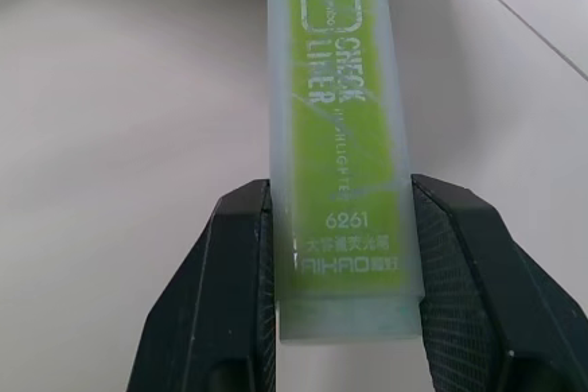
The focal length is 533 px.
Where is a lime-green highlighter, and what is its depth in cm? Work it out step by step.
Position in the image: (339, 99)
Endpoints: (271, 94), (398, 89)
Span in the image = √((398 − 271)² + (94 − 89)²) = 127 px
Actual span ≈ 2.3 cm
Depth = focal length × actual span / span in the image = 533 × 2.3 / 127 = 9.7 cm
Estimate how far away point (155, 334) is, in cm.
6.2
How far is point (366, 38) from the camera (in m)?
0.100
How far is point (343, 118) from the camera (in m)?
0.094
